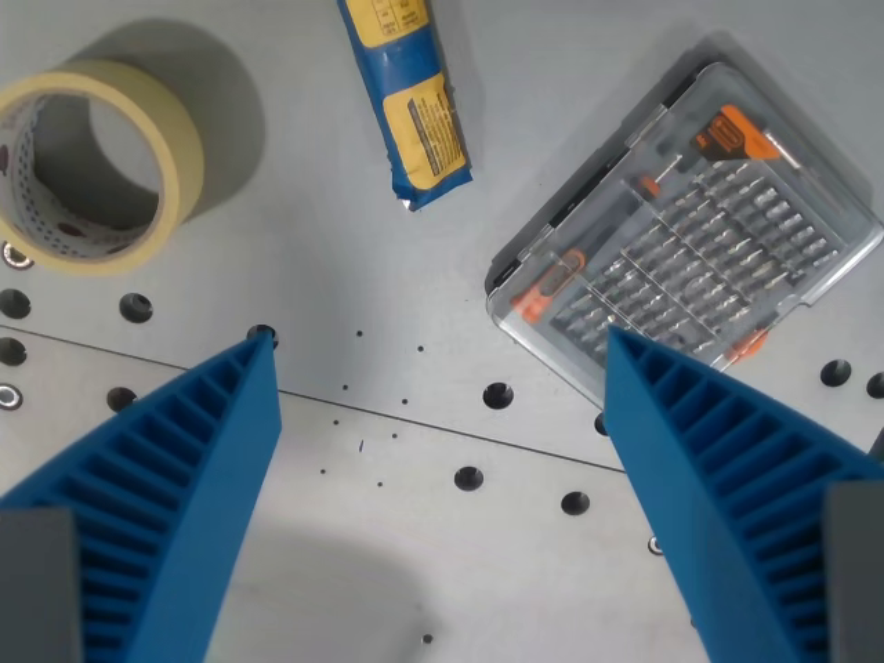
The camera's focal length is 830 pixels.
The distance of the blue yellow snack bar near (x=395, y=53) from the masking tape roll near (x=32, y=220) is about 195 mm.
